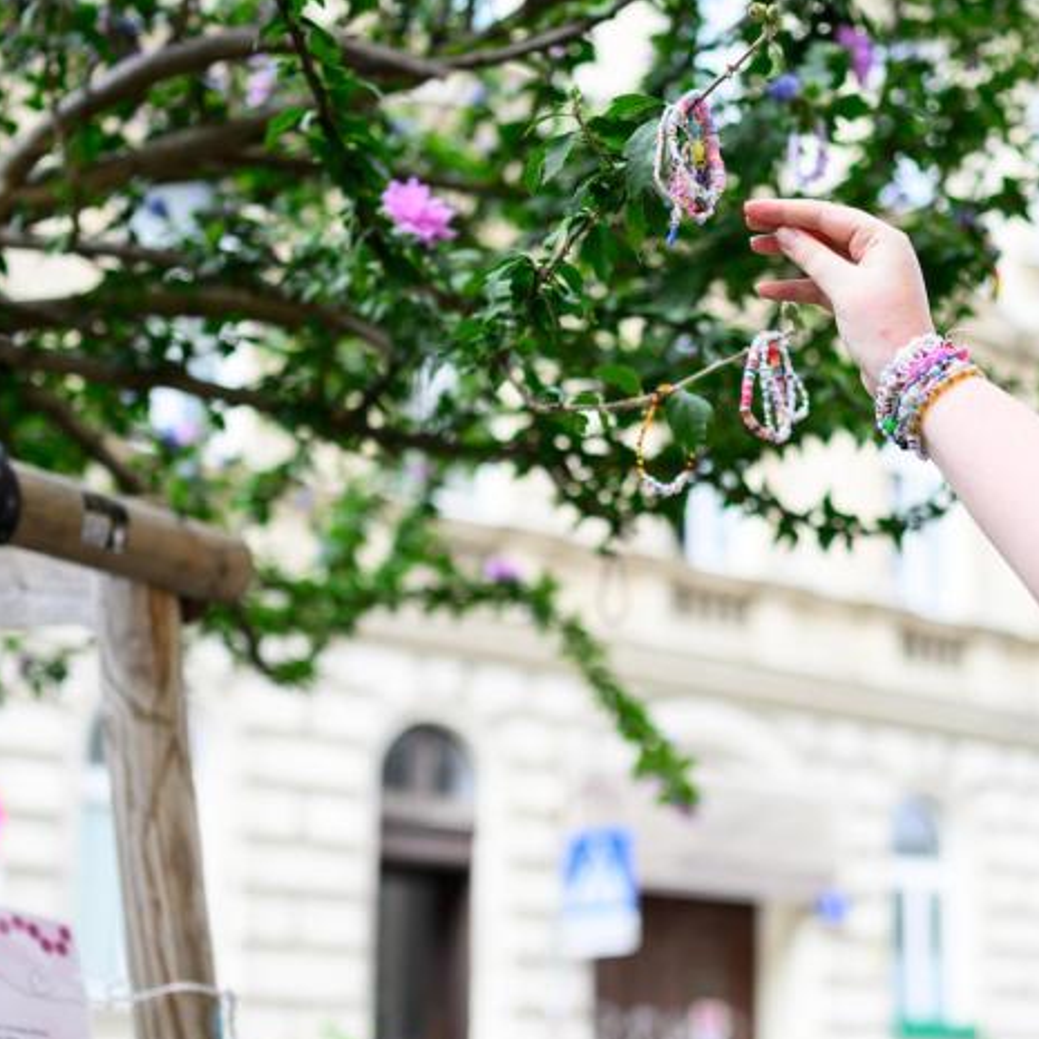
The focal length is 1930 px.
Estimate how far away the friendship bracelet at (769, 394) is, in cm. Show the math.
Endpoints: (753, 338), (787, 441)
True size ≈ 12.1 cm
Size in pixels = √((787 − 753)² + (441 − 338)²) = 108 px
Distance = focal length × true size ÷ size in pixels = 1930 × 12.1 ÷ 108 = 216.2 cm
